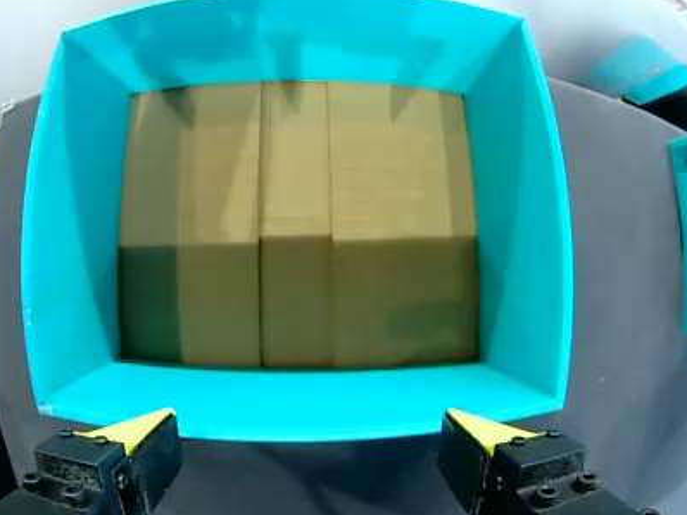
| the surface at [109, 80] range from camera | 270mm |
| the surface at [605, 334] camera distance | 367mm |
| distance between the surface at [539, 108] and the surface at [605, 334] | 308mm |
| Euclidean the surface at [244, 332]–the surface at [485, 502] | 279mm |
